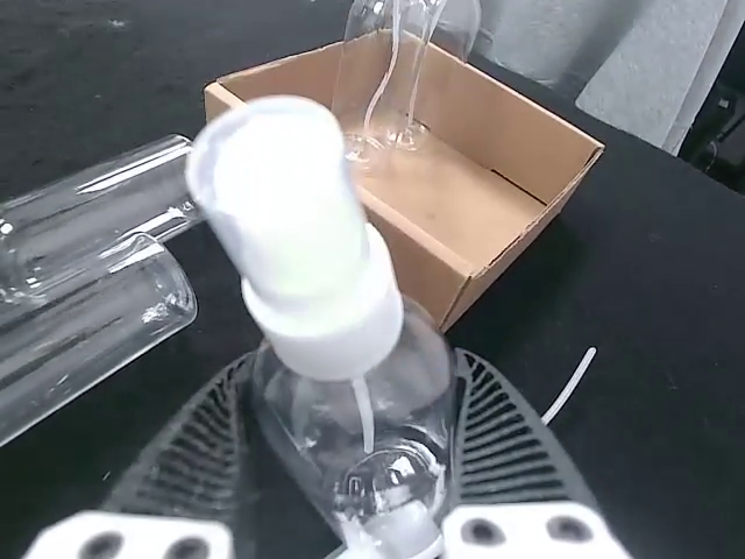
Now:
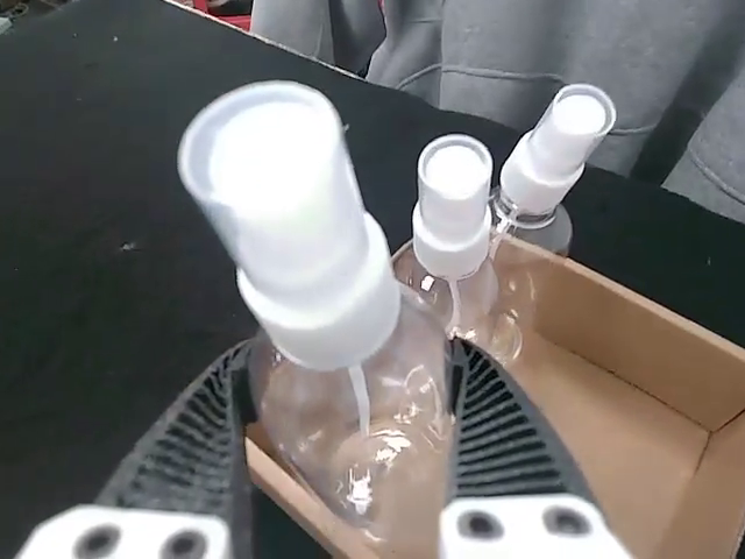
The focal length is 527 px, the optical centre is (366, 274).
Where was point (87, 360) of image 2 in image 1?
[48, 70]
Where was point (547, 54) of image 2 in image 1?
out of view
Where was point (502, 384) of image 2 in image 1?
on the gripper
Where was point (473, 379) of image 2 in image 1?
on the gripper
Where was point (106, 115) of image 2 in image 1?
out of view
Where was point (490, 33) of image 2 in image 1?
out of view
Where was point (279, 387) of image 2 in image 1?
moved
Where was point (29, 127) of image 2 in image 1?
out of view
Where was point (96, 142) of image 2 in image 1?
out of view
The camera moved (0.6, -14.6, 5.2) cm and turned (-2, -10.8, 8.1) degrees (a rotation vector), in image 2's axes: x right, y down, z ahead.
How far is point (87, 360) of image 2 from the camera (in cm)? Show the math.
Match in image 1: (48, 70)
Lens distortion: small
Corrected for the turn = (48, 70) rotated by (2, 10.8, -8.1) degrees = (144, 105)
Parallax in y = 105 - 360 = -255 px
Pixels from centre = 105 - 274 = -169 px
Depth = (focal length * move down - pixels from centre * move ahead) / parallax = (527 * (-14.6) - (-169) * 5.2) / (-255) = (-7694.2 - (-878.8)) / (-255) = -6815.4 / (-255) = 26.7 cm
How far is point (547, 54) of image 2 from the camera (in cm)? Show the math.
Match in image 1: out of view, so can't triangulate
Estimated depth ≈ 51.6 cm
